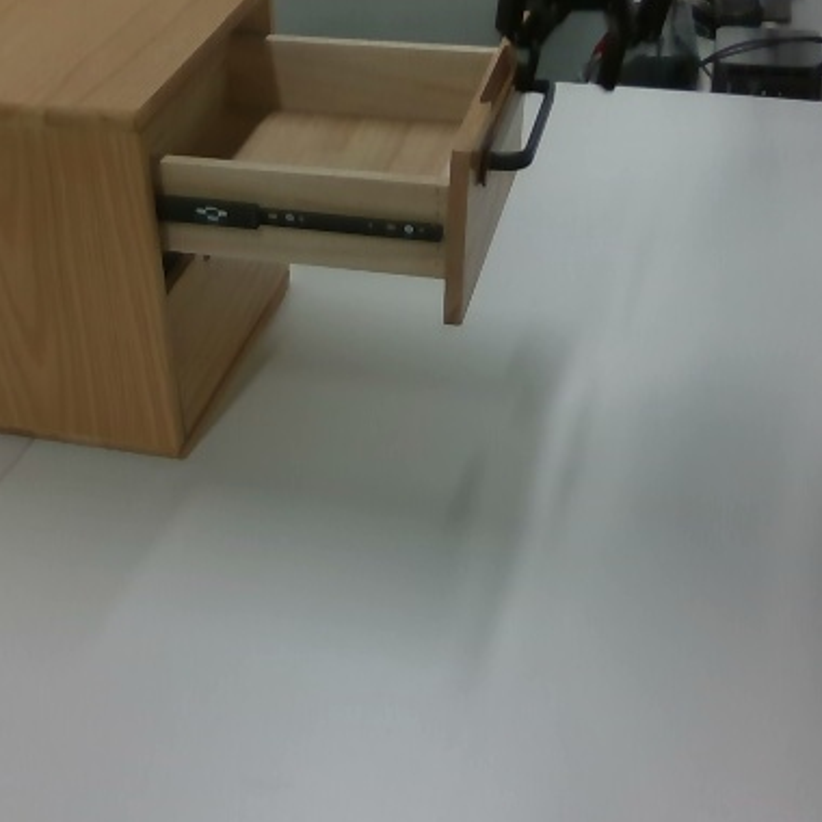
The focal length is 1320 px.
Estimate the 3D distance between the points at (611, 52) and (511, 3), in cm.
10.9
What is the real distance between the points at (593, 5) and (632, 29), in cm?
4.3
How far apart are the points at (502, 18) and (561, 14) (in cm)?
4.6
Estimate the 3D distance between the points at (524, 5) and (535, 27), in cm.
3.9
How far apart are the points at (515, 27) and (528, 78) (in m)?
0.049
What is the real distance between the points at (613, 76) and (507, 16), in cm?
10.8
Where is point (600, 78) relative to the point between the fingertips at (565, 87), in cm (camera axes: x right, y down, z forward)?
3.1, -1.0, 0.9
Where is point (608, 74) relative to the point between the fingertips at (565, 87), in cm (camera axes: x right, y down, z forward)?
3.5, -1.0, -0.5
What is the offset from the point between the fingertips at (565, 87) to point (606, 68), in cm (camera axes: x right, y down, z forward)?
3.4, -1.6, -0.2
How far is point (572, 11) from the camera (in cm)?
105.0
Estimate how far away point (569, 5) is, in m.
1.038
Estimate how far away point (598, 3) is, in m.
1.049
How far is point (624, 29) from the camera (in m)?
1.067
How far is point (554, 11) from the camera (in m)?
1.040
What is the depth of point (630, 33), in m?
1.070
